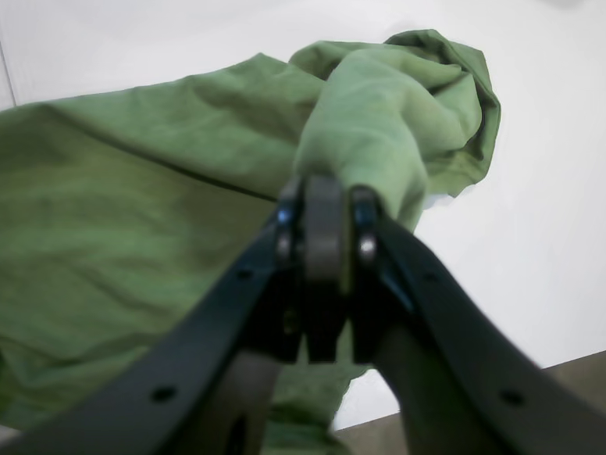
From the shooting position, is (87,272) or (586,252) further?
(586,252)

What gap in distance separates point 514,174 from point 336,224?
0.35 m

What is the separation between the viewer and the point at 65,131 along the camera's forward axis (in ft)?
1.01

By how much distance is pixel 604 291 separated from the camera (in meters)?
0.40

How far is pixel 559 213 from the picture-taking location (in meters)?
0.39

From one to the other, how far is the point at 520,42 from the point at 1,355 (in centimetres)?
48.2

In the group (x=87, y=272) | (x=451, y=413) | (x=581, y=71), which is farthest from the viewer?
(x=581, y=71)

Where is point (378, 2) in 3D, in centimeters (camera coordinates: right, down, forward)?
(6.6, -19.3, 37.1)

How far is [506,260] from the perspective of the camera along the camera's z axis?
0.39 meters

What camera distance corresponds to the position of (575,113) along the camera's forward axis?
39.5 cm

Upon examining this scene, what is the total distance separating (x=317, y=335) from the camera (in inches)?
3.77

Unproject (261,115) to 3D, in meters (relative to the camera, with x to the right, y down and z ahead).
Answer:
(-0.030, -0.082, 0.320)

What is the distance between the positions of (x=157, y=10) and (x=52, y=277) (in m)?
0.21

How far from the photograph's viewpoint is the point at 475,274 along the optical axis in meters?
0.38

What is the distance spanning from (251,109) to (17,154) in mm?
158

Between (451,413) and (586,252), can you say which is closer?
(451,413)

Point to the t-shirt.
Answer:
(372,124)

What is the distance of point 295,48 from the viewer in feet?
1.19
